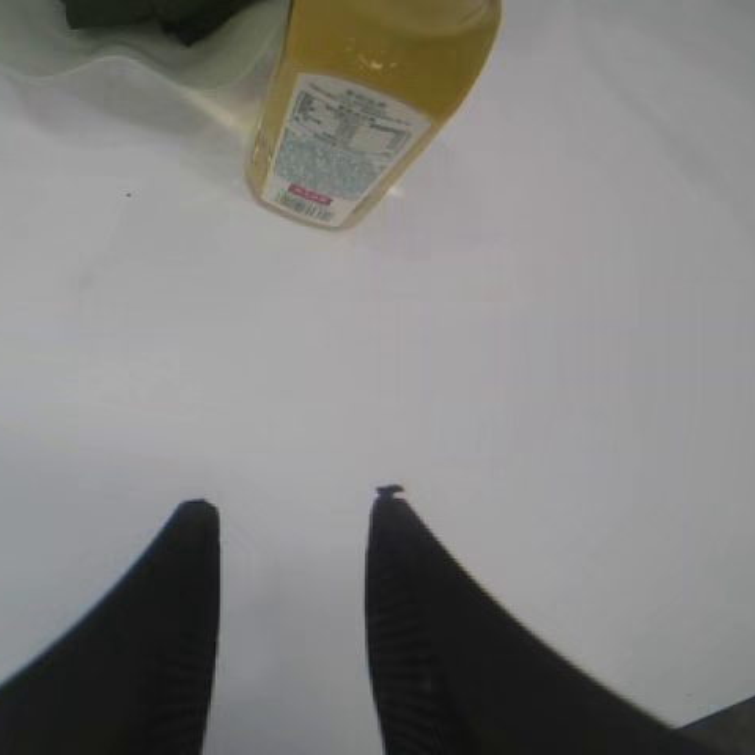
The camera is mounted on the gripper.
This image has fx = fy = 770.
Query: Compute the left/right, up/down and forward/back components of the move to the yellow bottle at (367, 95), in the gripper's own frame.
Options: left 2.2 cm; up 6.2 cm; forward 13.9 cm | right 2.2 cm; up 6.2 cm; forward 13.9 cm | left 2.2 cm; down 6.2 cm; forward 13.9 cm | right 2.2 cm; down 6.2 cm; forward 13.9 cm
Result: right 2.2 cm; up 6.2 cm; forward 13.9 cm
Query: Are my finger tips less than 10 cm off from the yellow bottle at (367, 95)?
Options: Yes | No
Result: No
